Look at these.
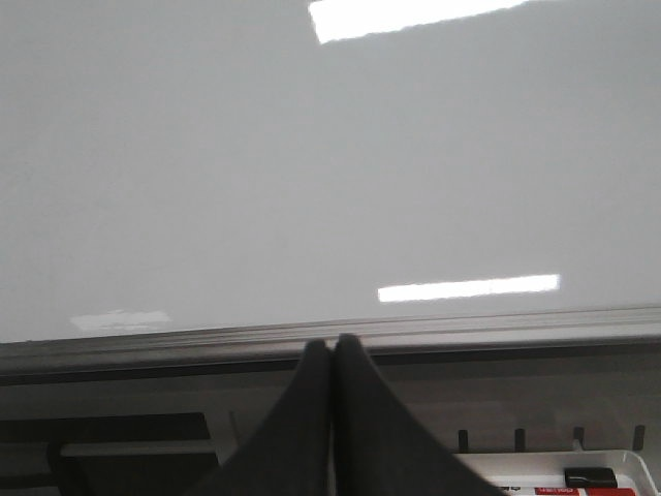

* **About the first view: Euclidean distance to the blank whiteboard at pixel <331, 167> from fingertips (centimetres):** 22.1
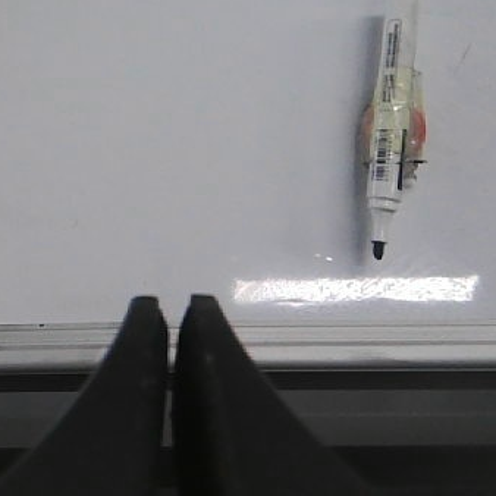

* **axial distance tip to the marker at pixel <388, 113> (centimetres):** 21.3
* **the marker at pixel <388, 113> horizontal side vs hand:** right
